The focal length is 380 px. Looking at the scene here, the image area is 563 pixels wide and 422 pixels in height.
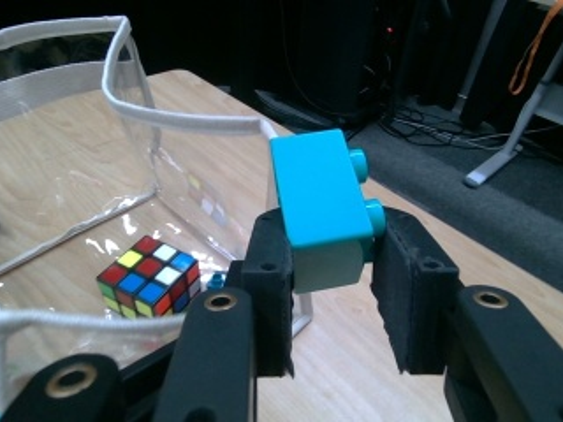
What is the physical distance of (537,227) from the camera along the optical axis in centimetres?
144.8

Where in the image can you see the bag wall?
(118,71)

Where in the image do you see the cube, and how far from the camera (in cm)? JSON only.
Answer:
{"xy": [148, 278], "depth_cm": 30.2}

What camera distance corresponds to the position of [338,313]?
0.355 metres

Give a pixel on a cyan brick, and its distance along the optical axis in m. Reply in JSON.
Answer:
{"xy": [317, 199], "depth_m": 0.091}

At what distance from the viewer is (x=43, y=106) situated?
0.317 meters

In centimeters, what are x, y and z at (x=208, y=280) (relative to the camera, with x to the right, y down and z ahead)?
(-7.0, 6.7, 37.3)

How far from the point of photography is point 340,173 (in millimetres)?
94

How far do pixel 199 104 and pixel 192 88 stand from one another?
59mm

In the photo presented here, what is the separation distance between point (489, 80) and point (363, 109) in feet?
2.111

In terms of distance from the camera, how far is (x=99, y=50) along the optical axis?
0.320 meters

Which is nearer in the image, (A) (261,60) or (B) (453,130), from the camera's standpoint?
(A) (261,60)

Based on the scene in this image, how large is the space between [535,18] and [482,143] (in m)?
0.575

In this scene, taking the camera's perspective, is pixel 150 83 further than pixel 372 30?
No

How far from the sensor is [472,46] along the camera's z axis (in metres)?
1.898

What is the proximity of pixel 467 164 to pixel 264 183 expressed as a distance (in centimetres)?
154.4

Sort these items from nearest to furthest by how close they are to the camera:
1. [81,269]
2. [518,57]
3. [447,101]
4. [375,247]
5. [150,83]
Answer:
[375,247], [81,269], [150,83], [518,57], [447,101]

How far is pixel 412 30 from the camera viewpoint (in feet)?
4.663

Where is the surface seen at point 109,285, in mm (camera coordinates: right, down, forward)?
(-130, 57, 296)

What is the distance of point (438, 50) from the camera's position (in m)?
1.968
